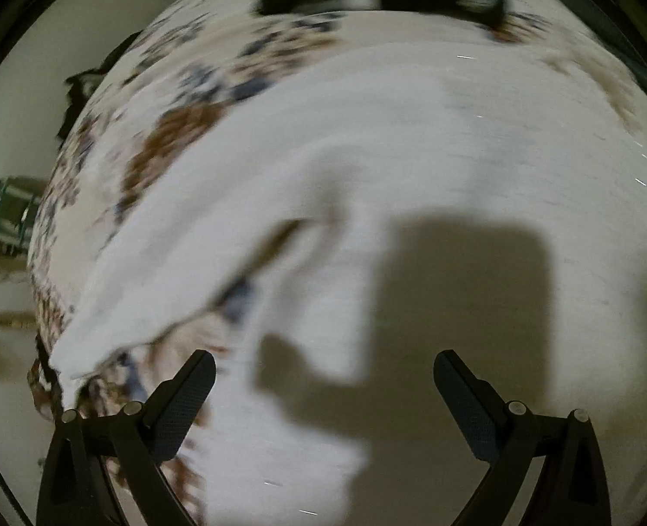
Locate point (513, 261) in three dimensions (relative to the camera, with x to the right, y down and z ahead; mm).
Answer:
(106, -2, 122)

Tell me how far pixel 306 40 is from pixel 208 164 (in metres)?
0.17

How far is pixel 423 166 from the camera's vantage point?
142 mm

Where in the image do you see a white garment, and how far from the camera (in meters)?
(408,161), 0.145 meters

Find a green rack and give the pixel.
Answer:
[13, 208]

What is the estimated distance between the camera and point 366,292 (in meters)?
0.14

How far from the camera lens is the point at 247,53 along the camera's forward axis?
0.22m

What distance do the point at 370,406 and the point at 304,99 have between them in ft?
0.70

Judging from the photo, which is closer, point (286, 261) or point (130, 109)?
point (286, 261)

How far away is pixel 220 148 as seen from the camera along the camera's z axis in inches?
7.44

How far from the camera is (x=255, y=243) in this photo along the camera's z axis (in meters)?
0.16

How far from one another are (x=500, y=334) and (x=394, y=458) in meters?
0.09

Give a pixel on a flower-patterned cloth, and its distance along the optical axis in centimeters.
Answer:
(182, 125), 21.9 centimeters

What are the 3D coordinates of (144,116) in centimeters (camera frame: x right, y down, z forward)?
(-23.5, -19.5, 25.3)

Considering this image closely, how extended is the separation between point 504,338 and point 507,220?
0.07m

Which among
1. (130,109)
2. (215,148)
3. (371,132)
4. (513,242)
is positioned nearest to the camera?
(513,242)

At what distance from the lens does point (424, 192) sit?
139 millimetres

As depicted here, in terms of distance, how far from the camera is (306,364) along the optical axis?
0.14 meters

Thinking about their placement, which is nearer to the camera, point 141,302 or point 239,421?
point 239,421

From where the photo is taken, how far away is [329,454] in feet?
0.40
